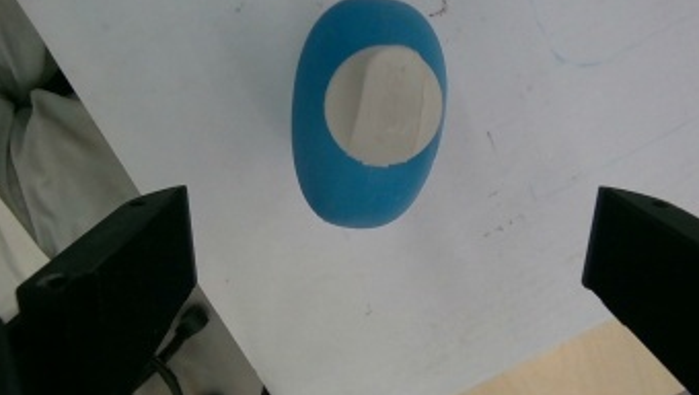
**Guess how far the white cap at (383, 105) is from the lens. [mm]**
The camera is 115 millimetres from the white cap at (383, 105).

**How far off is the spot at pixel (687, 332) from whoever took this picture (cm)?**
The camera is 7.6 centimetres from the spot at pixel (687, 332).

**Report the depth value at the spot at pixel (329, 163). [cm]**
Estimated at 14.7 centimetres.

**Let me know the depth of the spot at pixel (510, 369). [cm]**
Around 37.0 centimetres.

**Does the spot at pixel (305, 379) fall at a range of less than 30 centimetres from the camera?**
No

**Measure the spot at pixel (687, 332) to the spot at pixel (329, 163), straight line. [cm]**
Roughly 10.1 centimetres.

